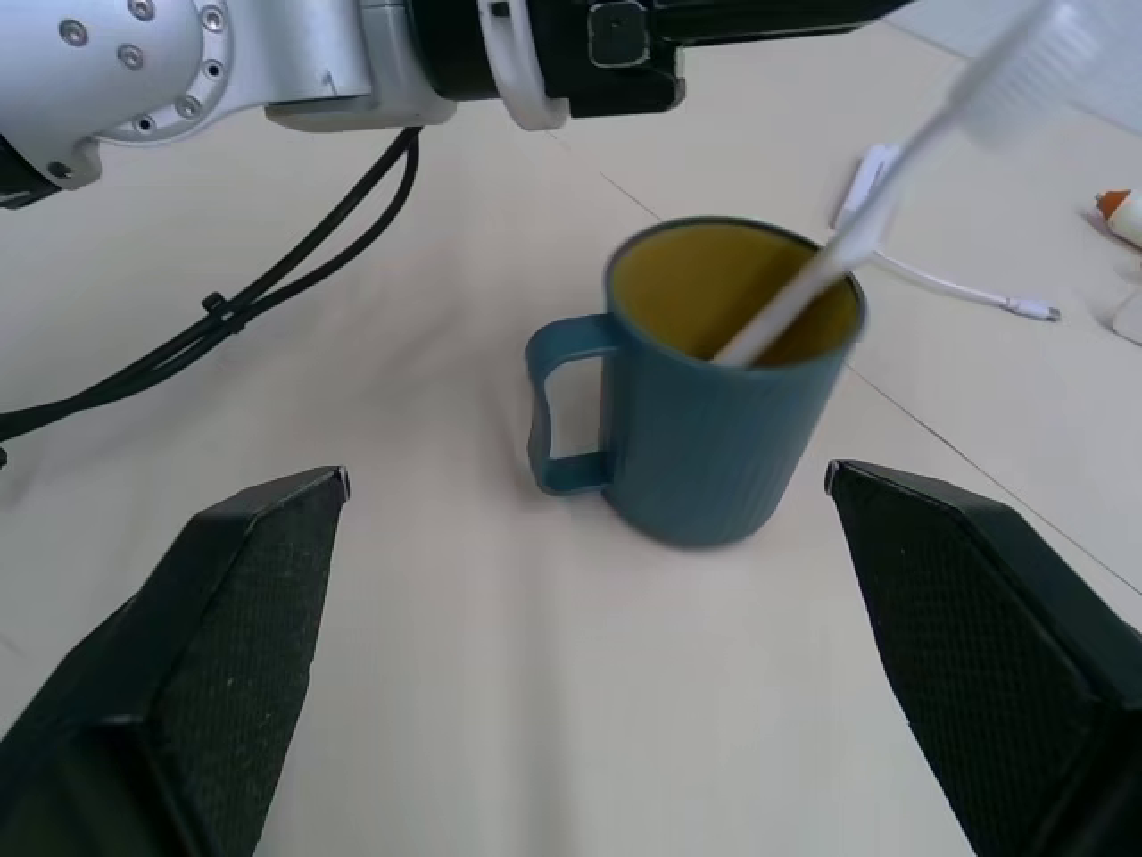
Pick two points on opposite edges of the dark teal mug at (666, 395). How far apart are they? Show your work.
Physical size ≈ 11.1 cm
Endpoints: (613, 507), (749, 222)
Size in the image = sqrt((749 - 613)^2 + (507 - 222)^2) = 316 px
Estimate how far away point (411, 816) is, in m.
0.20
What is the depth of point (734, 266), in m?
0.24
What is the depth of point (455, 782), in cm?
20.7
